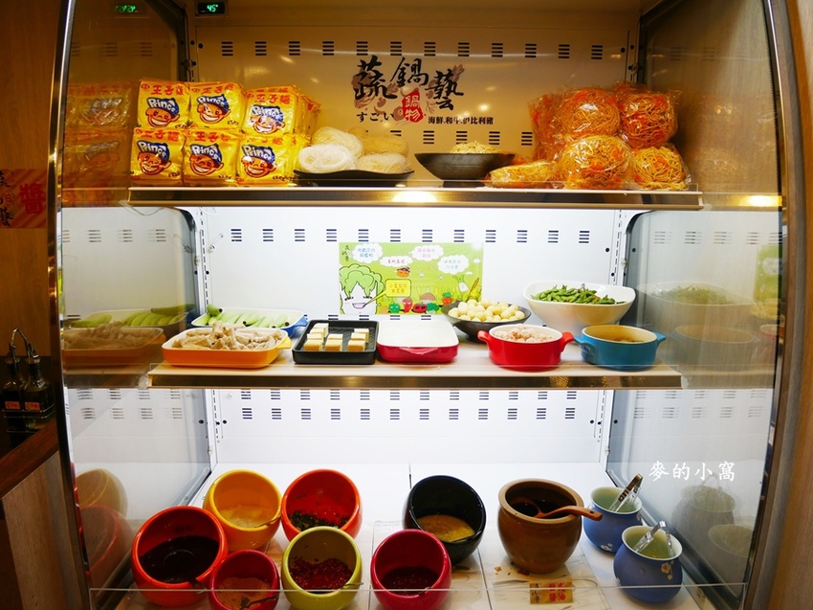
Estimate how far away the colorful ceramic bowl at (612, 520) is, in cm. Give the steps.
Opposite edges: (612, 486), (612, 553)
True span ≈ 15.5 cm
Span in the image = 553 - 486 = 67 px
Focal length ≈ 560 px
Distance from the camera = focal length × true span / span in the image = 560 × 15.5 / 67 = 129.6 cm
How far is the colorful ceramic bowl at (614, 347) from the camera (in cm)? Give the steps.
Opposite edges: (575, 340), (657, 350)
True span ≈ 20.2 cm
Span in the image = √((657 - 575)² + (350 - 340)²) = 83 px
Distance from the camera = focal length × true span / span in the image = 560 × 20.2 / 83 = 136.3 cm
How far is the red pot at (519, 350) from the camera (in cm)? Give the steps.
Opposite edges: (478, 337), (573, 337)
True span ≈ 23.0 cm
Span in the image = 573 - 478 = 95 px
Distance from the camera = focal length × true span / span in the image = 560 × 23.0 / 95 = 135.6 cm
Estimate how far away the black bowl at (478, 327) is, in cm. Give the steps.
Opposite edges: (442, 312), (531, 313)
True span ≈ 24.4 cm
Span in the image = √((531 - 442)² + (313 - 312)²) = 89 px
Distance from the camera = focal length × true span / span in the image = 560 × 24.4 / 89 = 153.5 cm
